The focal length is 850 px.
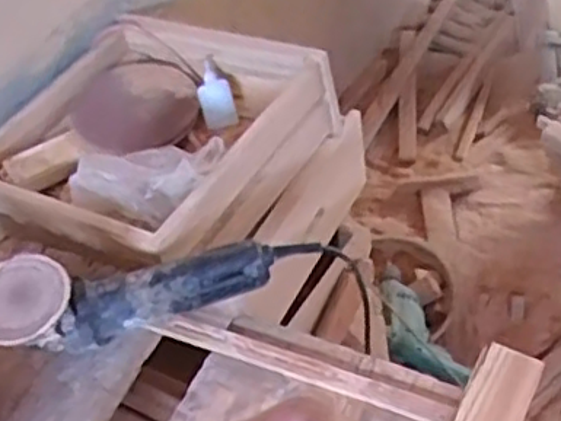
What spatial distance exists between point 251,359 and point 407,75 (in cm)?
121.6

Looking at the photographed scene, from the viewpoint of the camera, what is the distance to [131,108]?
1.198 m

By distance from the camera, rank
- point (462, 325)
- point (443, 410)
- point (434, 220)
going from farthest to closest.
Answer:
point (434, 220)
point (462, 325)
point (443, 410)

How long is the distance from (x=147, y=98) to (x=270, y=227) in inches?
9.71

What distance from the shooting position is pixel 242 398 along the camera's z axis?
2.754 feet

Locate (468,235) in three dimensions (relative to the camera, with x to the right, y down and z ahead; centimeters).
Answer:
(38.9, 5.1, 173.5)

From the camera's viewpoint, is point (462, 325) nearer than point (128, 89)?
No

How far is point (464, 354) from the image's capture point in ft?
5.185

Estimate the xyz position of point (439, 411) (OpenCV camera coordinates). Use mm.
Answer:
(152, 192, 802)

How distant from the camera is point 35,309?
2.650ft

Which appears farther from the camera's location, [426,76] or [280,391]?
[426,76]

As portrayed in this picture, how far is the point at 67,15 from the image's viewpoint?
3.872ft

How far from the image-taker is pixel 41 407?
2.839 feet

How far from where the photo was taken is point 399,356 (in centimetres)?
146.3

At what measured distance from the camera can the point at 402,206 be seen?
5.897 feet

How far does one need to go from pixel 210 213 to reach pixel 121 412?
407mm

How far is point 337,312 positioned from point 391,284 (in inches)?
14.57

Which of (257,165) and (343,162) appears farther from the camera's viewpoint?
(343,162)

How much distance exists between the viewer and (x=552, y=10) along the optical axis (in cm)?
200.4

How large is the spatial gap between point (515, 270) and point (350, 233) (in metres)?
0.623

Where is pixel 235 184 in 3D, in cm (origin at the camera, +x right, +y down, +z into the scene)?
(-5.3, -3.1, 100.6)

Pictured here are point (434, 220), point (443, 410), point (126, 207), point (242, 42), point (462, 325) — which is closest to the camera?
point (443, 410)

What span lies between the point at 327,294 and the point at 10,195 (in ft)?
1.440
